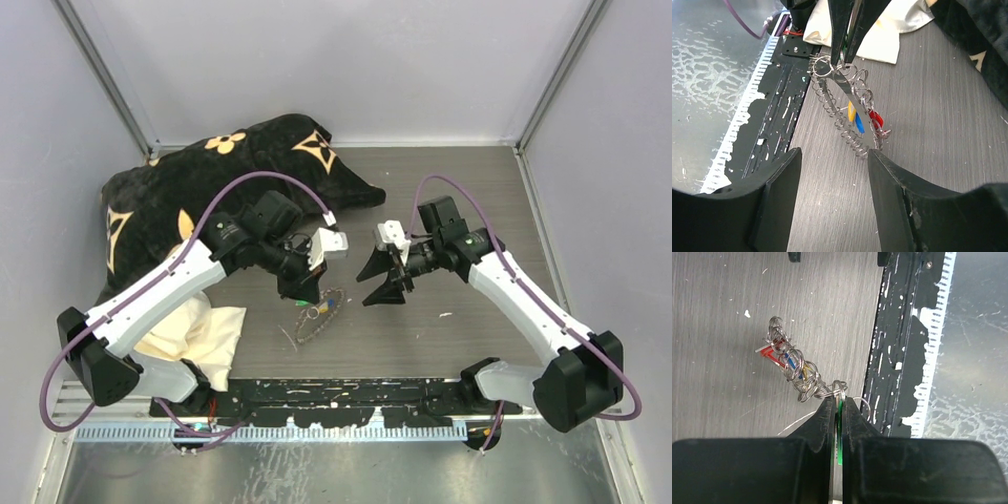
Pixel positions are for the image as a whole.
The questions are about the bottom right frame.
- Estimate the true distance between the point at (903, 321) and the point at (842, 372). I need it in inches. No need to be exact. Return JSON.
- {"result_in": 5}
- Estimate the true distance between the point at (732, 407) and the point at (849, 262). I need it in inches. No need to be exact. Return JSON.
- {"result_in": 11}
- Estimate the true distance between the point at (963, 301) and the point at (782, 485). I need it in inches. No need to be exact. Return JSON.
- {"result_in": 18}
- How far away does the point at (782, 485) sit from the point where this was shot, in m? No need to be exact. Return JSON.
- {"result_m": 0.03}
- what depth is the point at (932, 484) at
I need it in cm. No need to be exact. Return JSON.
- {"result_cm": 3}
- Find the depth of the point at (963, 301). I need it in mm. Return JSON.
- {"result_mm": 406}
